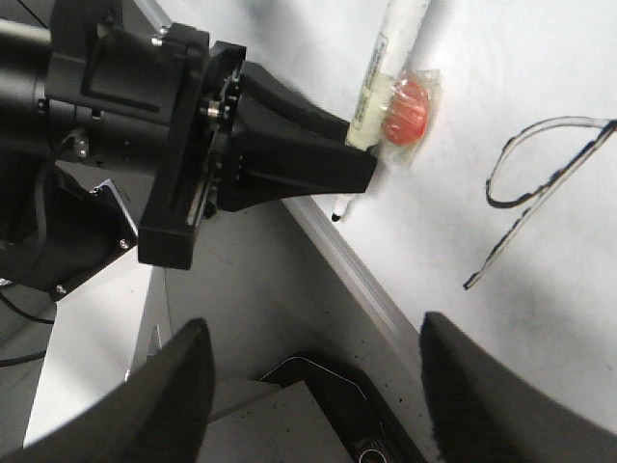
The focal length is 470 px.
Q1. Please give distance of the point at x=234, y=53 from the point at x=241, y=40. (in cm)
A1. 10.7 cm

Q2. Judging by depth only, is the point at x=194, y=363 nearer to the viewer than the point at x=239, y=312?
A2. yes

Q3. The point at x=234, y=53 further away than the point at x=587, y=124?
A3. yes

